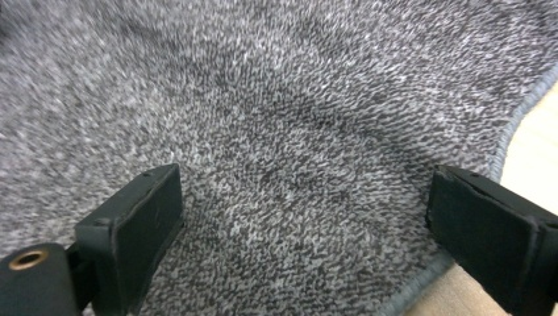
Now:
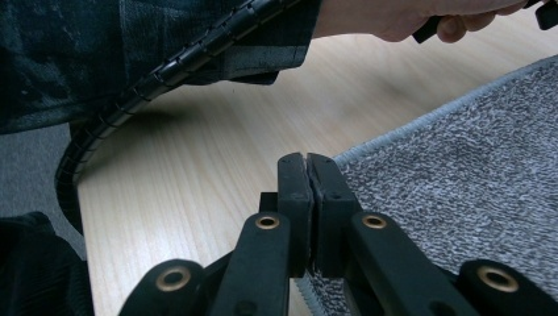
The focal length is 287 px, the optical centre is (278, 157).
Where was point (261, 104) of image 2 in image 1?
out of view
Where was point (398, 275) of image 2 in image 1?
on the gripper
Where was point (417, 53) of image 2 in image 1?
out of view
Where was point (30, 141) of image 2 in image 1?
out of view
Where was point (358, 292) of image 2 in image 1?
on the gripper
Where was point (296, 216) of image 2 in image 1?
on the gripper
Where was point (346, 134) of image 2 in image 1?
out of view
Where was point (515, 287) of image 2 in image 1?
on the gripper
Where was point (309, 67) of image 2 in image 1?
out of view
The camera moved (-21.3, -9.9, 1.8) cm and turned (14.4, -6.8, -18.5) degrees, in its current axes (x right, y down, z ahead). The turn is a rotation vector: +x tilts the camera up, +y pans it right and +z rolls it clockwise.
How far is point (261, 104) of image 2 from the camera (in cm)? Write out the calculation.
Match in image 1: out of view, so can't triangulate
Depth by eye: about 21.3 cm
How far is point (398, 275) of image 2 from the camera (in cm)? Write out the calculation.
Match in image 1: it moves with the camera, so can't triangulate
Depth by eye: about 5.4 cm
